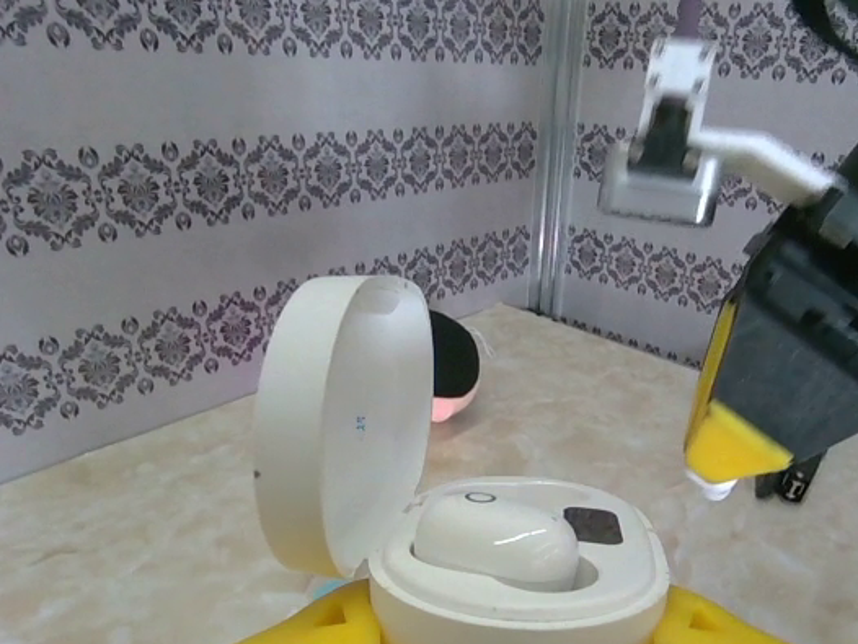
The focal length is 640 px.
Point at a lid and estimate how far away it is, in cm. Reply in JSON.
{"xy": [331, 509], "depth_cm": 7.3}
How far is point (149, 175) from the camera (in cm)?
50.4
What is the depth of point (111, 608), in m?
0.390
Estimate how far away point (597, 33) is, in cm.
77.0
